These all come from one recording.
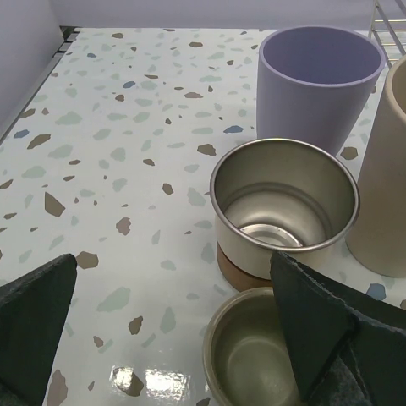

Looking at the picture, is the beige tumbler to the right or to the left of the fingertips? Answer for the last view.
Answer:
right
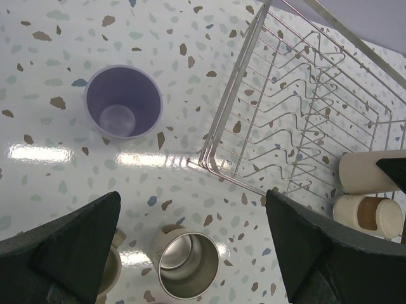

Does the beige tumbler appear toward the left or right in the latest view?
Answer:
right
